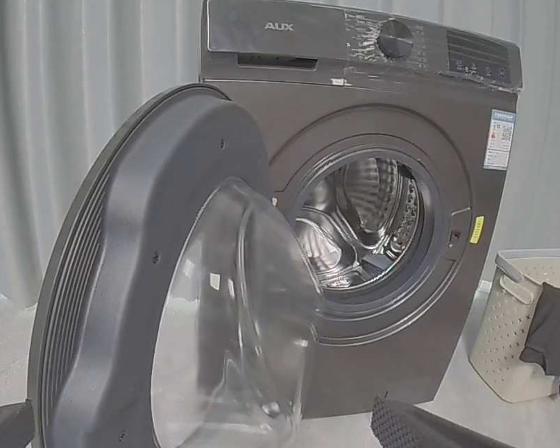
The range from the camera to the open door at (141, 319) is 0.203 m.
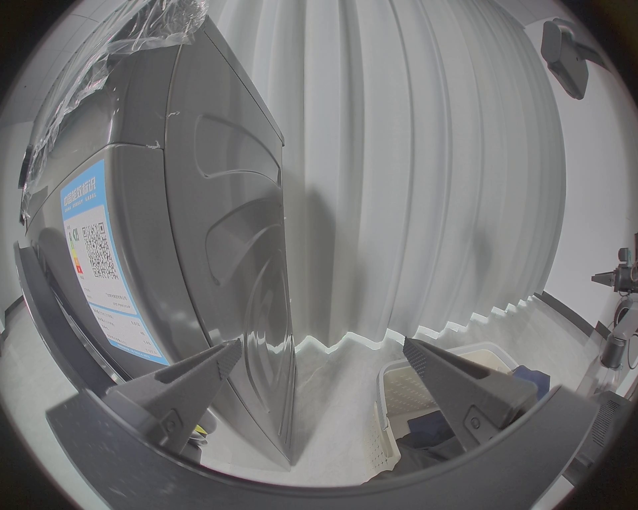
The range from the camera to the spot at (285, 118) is 0.456 m.
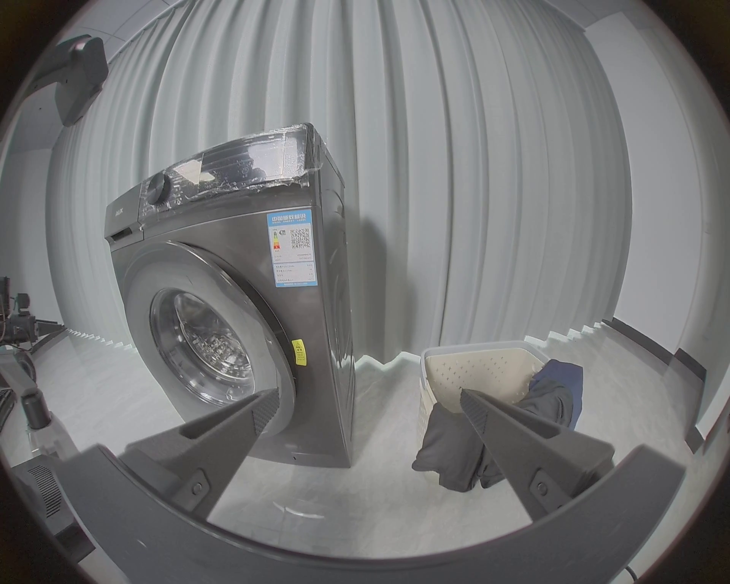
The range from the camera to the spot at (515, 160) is 0.663 m.
